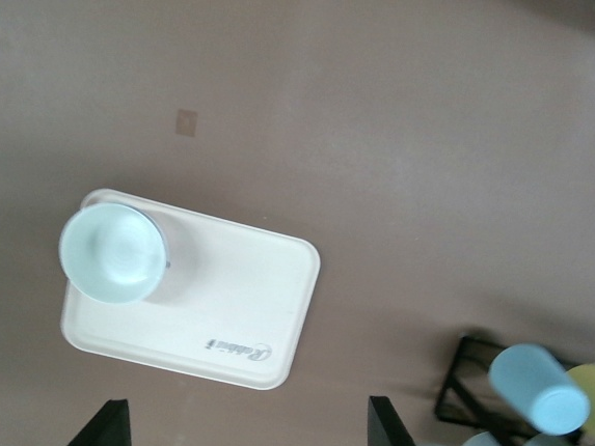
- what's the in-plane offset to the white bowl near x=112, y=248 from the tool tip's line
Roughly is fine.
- Left: 19 cm, up: 4 cm
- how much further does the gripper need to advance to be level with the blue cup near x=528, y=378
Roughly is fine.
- 27 cm
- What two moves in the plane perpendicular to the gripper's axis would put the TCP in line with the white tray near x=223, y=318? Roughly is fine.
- Left: 6 cm, down: 6 cm
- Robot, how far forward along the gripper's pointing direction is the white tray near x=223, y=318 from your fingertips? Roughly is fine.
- 38 cm
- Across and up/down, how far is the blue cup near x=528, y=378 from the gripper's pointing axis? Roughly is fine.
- Right: 29 cm, down: 10 cm
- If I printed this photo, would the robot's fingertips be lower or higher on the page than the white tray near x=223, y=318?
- Lower
